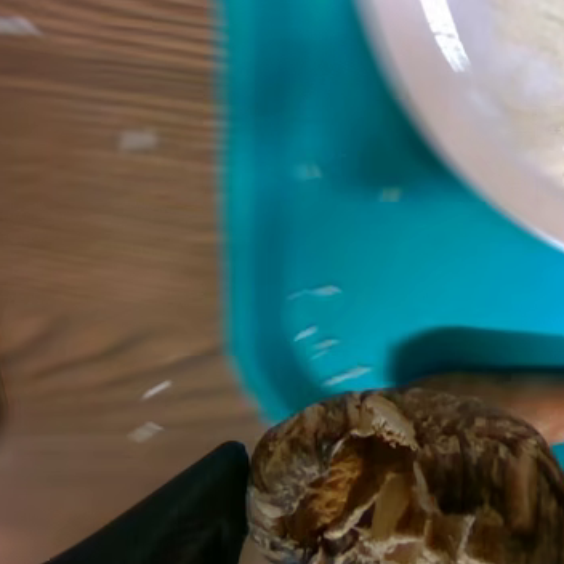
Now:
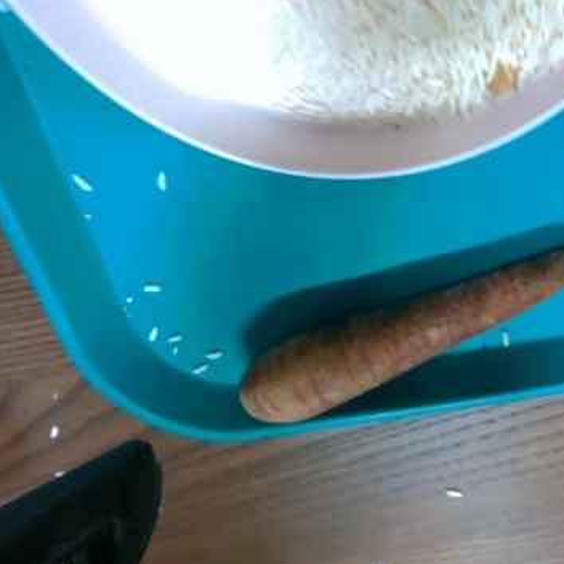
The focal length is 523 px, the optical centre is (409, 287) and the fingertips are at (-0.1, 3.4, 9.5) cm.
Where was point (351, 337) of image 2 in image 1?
[520, 388]
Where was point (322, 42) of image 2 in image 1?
out of view
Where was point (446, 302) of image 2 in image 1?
out of view
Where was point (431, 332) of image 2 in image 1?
out of view
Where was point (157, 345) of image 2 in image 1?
[308, 343]
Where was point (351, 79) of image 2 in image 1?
out of view
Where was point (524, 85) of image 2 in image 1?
out of view
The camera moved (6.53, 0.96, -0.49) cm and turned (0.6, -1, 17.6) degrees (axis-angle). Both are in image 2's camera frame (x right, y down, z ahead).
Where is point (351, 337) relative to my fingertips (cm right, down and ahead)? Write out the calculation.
In image 1: (520, 388)
Lens distortion: small
Corrected for the turn = (520, 388) rotated by (-0.6, 1, -17.6) degrees = (556, 354)
Parallax in x = 556 - 351 = 205 px
Pixels from centre = 556 - 409 = 147 px
Depth = (focal length * move right - pixels from centre * move ahead) / parallax = (523 * 6.53 - 147 * (-0.49)) / 205 = (3415.19 - (-72.03)) / 205 = 3487.22 / 205 = 17.0 cm
Right of the camera = (x - centre x) * depth / focal length = (351 - 409) * 17.0 / 523 = -1.9 cm
Down from the camera = (y - centre y) * depth / focal length = (337 - 287) * 17.0 / 523 = 1.6 cm
Offset = (right, down, depth) - fingertips = (-1.9, 1.6, 17.0) - (-0.1, 3.4, 9.5) = (-1.8, -1.8, 7.5) cm
Would the fingertips close on that exact spot? no
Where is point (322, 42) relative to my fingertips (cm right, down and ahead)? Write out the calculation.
In image 1: out of view, so can't triangulate
Depth ≈ 13.9 cm
Right of the camera = (x - centre x) * depth / focal length = (322 - 409) * 13.9 / 523 = -2.3 cm
Down from the camera = (y - centre y) * depth / focal length = (42 - 287) * 13.9 / 523 = -6.5 cm
Offset = (right, down, depth) - fingertips = (-2.3, -6.5, 13.9) - (-0.1, 3.4, 9.5) = (-2.2, -9.9, 4.4) cm
Would the fingertips close on that exact spot? no
